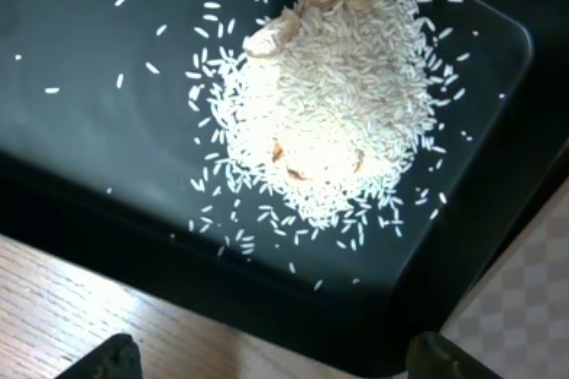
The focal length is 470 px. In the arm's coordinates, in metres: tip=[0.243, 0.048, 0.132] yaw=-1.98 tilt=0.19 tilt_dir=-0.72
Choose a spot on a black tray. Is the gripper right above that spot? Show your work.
Black tray: at (5, 154)
Spot straight below the gripper: (252, 183)
Offset right in the image ≈ -0.117 m
Offset up in the image ≈ 0.014 m
Image right, in the arm's axes = (cos(yaw), sin(yaw)) = (cos(-1.98), sin(-1.98)) = (-0.398, -0.917)
Image up, in the arm's axes = (-sin(yaw), cos(yaw)) = (0.917, -0.398)
Move = offset right × image right + offset up × image up = -0.117 × (-0.398, -0.917) + 0.014 × (0.917, -0.398) = (0.059, 0.102) m
New position = tip + move = (0.243, 0.048) + (0.059, 0.102) = (0.302, 0.150) m
Length of the move = √(0.059² + 0.102²) = 0.118 m
Lined up (within 0.02 m)? 0.118 ≥ 0.02, so no
